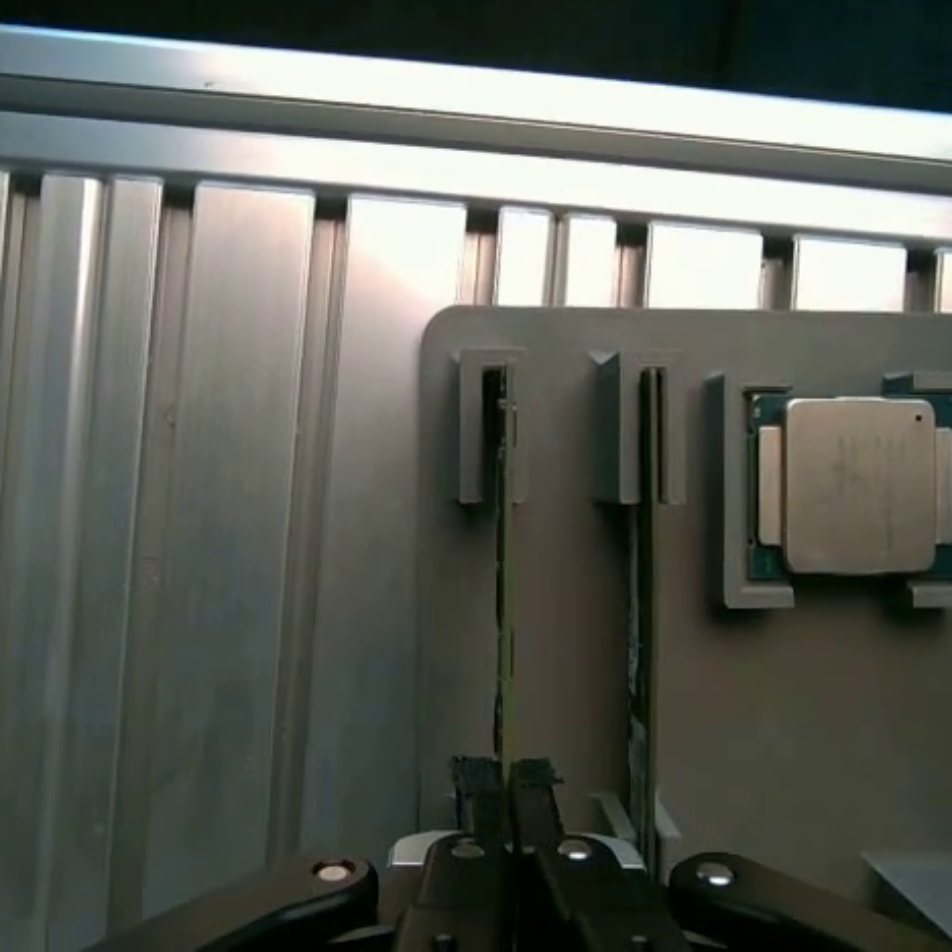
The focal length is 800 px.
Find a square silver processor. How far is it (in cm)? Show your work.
Pixel: (859, 454)
Opposite edges: (861, 399), (861, 574)
Size in the image = 574 − 399 = 175 px
Physical size ≈ 4.2 cm
Depth = focal length × physical size / size in the image = 800 × 4.2 / 175 = 19.2 cm
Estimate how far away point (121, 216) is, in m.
0.208
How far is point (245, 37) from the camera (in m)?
1.058
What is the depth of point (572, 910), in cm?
8.3
